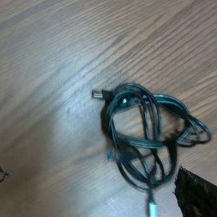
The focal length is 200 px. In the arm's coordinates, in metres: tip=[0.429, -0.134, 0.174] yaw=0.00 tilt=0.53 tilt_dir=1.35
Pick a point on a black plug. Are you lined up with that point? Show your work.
Black plug: pixel (99, 95)
Spot straight below the gripper: (66, 139)
Offset right in the picture: about 0.047 m
Offset up in the picture: about 0.064 m
Picture right, in the arm's axes = (cos(yaw), sin(yaw)) = (cos(0.00), sin(0.00)) = (1.000, 0.000)
Picture up, in the arm's axes = (-sin(yaw), cos(yaw)) = (0.000, 1.000)
Move = offset right * picture right + offset up * picture up = 0.047 * (1.000, 0.000) + 0.064 * (0.000, 1.000) = (0.047, 0.064) m
Target = tip + move = (0.429, -0.134) + (0.047, 0.064) = (0.476, -0.070) m
Length of the move = sqrt(0.047^2 + 0.064^2) = 0.079 m
Lined up (within 0.02 m)? 0.079 >= 0.02, so no
